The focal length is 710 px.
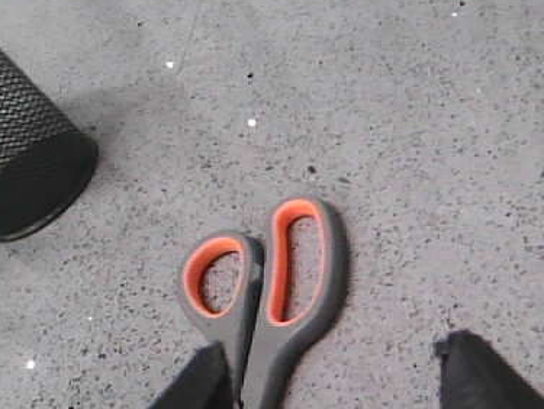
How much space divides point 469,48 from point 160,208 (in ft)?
0.571

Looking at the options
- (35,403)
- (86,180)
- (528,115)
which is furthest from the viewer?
(86,180)

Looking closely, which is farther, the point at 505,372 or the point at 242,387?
the point at 242,387

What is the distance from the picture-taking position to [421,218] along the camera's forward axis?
0.941ft

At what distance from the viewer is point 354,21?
0.396m

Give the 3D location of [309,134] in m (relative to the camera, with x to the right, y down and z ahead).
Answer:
(0.019, -0.035, 0.353)

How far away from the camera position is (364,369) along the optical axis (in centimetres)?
25.6

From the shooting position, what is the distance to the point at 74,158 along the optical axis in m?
0.410

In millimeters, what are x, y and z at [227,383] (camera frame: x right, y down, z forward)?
(-6, 25, 101)

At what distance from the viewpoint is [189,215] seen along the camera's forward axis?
357 mm

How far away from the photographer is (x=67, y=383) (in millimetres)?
322

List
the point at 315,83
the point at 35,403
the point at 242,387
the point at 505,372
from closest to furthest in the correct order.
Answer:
1. the point at 505,372
2. the point at 242,387
3. the point at 35,403
4. the point at 315,83

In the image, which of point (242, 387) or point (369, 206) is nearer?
point (242, 387)

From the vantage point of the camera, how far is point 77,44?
21.07 inches

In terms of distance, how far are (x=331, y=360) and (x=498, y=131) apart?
121mm

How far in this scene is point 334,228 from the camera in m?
0.298

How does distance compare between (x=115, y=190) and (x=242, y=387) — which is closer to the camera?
(x=242, y=387)

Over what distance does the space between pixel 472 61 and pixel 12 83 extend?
23.3cm

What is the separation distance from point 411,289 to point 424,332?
0.79 inches

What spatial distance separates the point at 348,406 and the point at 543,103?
0.151 meters

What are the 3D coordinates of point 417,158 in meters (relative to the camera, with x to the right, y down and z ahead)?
(0.064, -0.020, 0.308)

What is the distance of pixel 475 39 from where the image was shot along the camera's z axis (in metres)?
0.339

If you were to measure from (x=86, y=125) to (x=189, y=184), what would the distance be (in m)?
0.118
